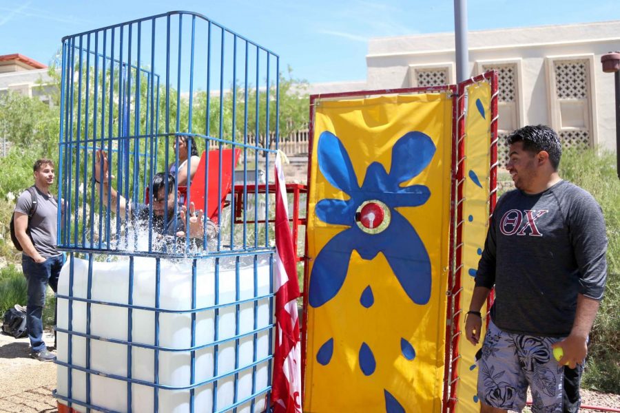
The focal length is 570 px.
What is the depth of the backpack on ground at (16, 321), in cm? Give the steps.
Opposite edges: (15, 304), (15, 338)
True size ~ 36.5 cm
Size in pixels = 338 - 304 = 34 px
Depth = focal length * true size / size in pixels = 570 * 36.5 / 34 = 611.9 cm
